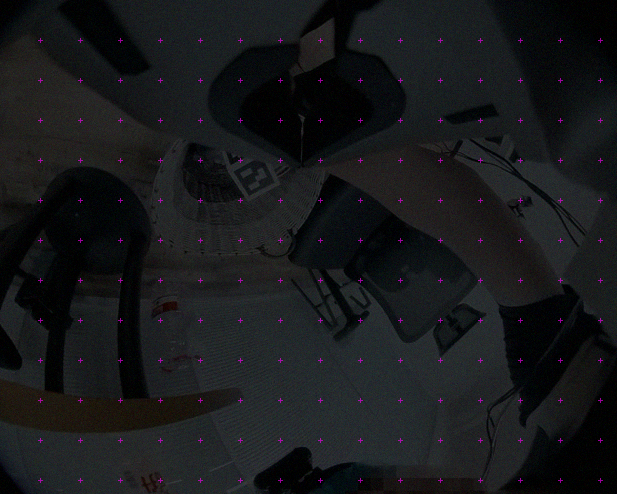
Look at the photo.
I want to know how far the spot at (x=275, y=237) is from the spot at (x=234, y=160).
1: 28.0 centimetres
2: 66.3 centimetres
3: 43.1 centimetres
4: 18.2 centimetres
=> 1
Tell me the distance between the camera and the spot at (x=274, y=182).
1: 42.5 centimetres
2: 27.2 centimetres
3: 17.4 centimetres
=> 2
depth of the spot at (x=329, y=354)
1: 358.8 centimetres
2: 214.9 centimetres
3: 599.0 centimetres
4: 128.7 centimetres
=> 4
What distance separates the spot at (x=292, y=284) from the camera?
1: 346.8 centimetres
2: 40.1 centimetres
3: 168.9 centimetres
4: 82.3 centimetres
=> 3
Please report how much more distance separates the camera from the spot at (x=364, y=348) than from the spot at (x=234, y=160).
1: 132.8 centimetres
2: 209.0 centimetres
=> 1
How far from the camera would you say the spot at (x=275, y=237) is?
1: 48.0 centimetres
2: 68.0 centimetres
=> 1
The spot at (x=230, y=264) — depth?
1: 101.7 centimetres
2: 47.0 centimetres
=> 1
